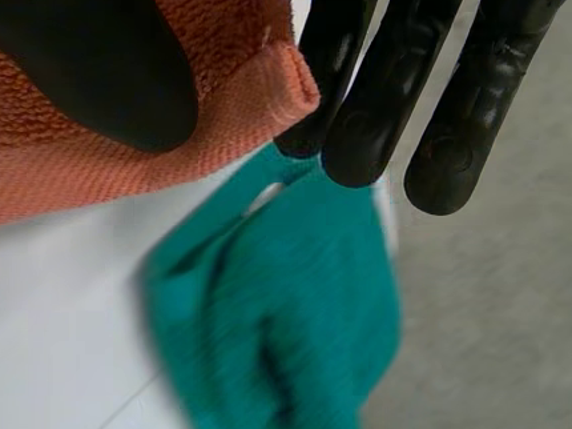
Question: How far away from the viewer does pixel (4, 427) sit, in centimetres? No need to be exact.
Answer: 17 cm

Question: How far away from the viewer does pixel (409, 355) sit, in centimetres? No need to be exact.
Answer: 69 cm

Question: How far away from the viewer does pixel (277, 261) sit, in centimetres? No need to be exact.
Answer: 26 cm

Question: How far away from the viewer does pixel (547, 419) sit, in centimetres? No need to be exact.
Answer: 64 cm

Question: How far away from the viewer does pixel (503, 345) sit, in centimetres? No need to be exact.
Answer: 63 cm

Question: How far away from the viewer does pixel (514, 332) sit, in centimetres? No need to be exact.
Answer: 62 cm

